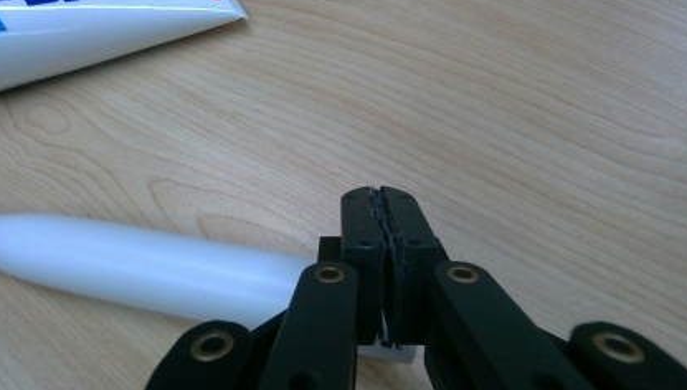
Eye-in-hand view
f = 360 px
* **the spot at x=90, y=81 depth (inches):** 6.8
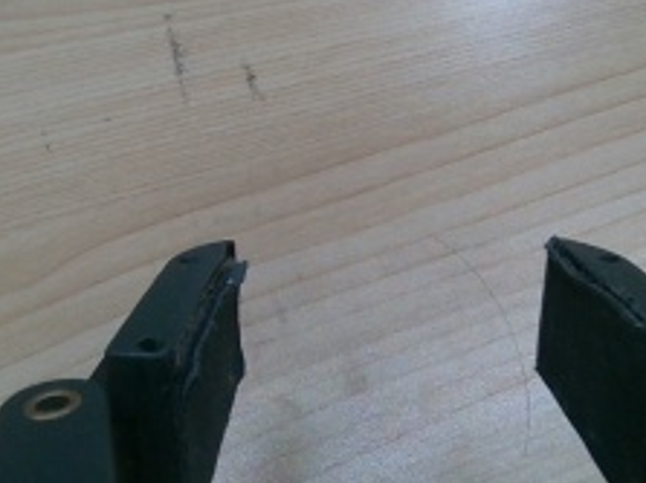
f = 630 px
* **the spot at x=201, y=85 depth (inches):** 7.7
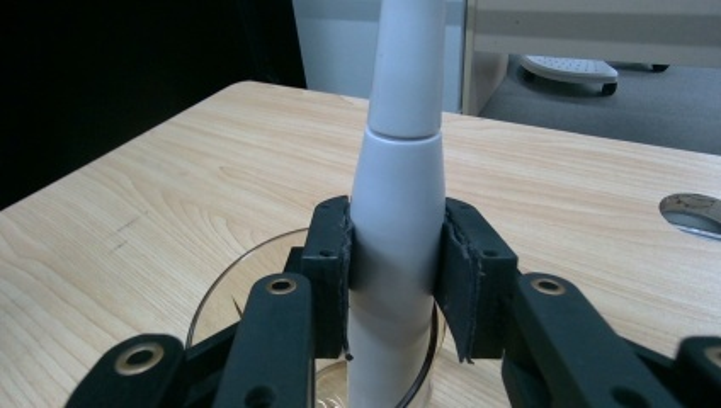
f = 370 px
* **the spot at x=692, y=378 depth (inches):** 2.2
